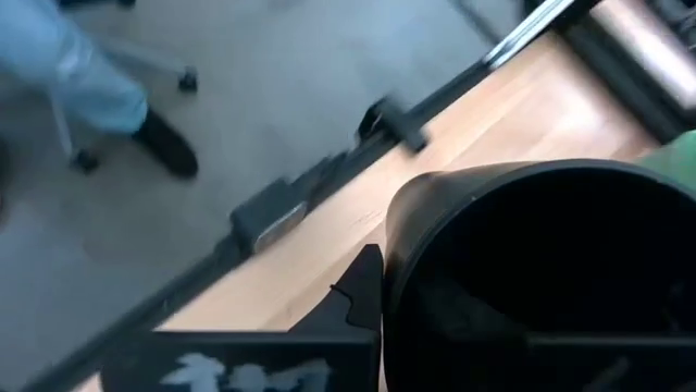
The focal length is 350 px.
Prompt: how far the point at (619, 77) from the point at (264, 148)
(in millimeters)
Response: About 921 millimeters

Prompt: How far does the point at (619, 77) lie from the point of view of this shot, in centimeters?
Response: About 42.6 centimeters

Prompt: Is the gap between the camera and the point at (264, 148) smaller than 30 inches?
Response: No

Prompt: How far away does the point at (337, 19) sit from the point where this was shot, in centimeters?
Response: About 139.1 centimeters

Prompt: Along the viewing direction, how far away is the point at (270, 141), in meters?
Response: About 1.138 meters

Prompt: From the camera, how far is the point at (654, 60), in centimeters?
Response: About 44.7 centimeters

